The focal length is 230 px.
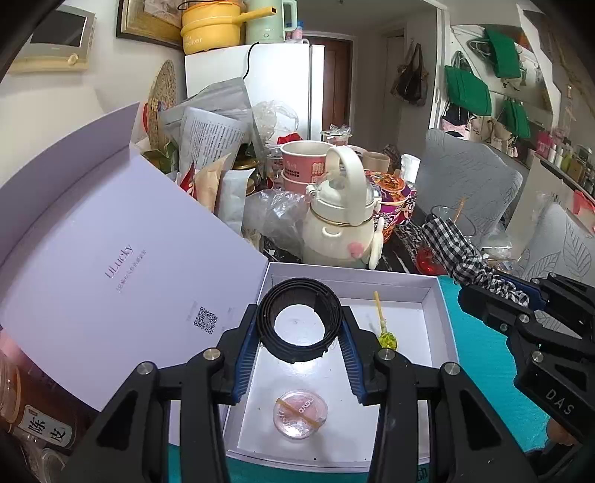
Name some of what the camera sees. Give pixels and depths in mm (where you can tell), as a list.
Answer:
- teal tabletop (479, 375)
- black ring (300, 320)
- clear round case (300, 413)
- yellow-headed stick (383, 323): 242 mm
- open white box (440, 316): 230 mm

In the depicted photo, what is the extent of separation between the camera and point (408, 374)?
64 millimetres

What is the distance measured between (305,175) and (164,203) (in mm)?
192

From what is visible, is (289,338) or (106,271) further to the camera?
(289,338)

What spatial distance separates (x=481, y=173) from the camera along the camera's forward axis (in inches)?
20.16

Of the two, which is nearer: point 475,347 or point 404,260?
point 475,347

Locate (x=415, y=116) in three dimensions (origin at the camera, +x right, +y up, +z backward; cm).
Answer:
(107.3, 121.4, -158.1)

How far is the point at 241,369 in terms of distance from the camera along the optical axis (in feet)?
0.249

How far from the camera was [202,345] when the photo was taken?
0.544 feet

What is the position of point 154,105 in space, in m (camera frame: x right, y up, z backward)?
(-0.279, 0.288, -0.315)

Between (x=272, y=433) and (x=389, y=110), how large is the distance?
2.928m

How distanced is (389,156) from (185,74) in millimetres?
2014

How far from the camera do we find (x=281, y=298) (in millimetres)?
116

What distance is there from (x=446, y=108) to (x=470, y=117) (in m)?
0.237

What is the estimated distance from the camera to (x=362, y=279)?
27.5 cm

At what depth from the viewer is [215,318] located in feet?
0.616

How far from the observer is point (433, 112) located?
1.275 meters
